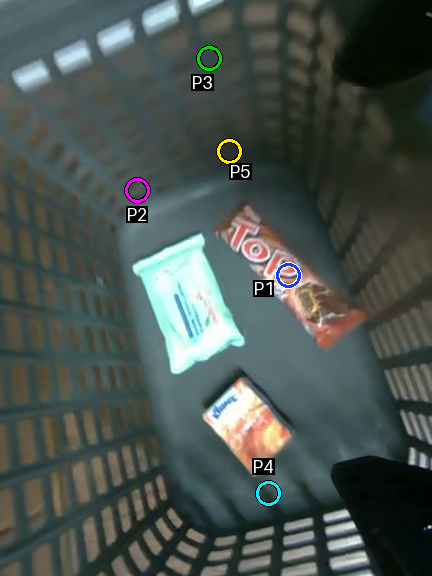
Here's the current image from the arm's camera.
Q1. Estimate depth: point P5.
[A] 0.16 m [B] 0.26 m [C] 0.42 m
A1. [C]

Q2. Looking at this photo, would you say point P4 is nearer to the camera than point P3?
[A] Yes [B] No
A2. [B]

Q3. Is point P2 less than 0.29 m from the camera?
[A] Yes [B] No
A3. [B]

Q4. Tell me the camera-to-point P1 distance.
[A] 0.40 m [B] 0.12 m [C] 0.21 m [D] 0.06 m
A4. [A]

